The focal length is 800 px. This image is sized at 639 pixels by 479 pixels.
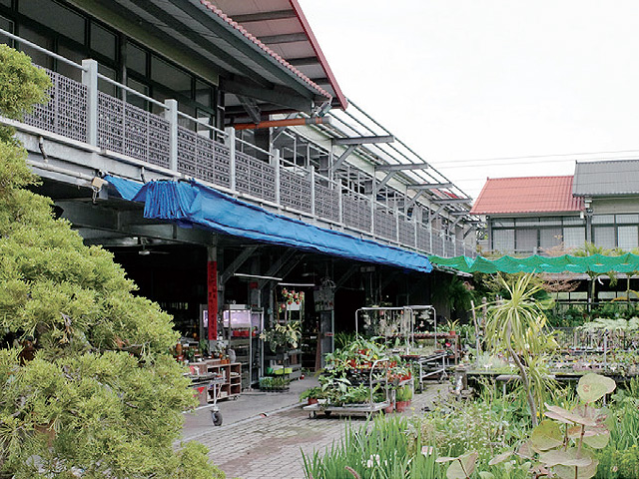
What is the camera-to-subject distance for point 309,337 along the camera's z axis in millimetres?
21869

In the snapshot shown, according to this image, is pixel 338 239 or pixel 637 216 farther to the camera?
pixel 637 216

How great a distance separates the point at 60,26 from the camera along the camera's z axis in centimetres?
1242

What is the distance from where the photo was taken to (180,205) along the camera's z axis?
32.7 ft

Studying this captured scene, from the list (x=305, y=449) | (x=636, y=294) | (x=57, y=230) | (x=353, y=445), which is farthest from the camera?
(x=636, y=294)

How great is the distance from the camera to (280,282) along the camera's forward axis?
18.7m

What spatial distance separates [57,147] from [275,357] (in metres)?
9.85

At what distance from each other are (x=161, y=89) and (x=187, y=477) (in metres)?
12.5

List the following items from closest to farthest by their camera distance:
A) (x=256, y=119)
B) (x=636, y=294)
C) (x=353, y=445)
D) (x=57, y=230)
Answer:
(x=57, y=230) → (x=353, y=445) → (x=256, y=119) → (x=636, y=294)

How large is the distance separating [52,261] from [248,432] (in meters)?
8.67

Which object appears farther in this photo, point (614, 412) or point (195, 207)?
point (195, 207)

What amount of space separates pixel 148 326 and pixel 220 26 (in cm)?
1070

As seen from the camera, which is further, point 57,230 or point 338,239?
point 338,239

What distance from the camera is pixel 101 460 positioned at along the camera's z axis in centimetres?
332

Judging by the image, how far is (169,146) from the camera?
1188 cm

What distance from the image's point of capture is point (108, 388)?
3524mm

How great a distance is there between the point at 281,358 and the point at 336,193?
4.09 metres

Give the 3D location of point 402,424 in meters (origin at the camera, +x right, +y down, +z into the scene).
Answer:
(0.67, 1.48, 6.39)

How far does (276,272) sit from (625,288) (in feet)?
68.9

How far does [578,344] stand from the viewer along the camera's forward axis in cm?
1859

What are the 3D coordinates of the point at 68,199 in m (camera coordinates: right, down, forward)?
(-3.46, -0.56, 11.12)

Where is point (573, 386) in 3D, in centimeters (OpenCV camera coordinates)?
(349, 202, 1094)

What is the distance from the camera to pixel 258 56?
49.1ft
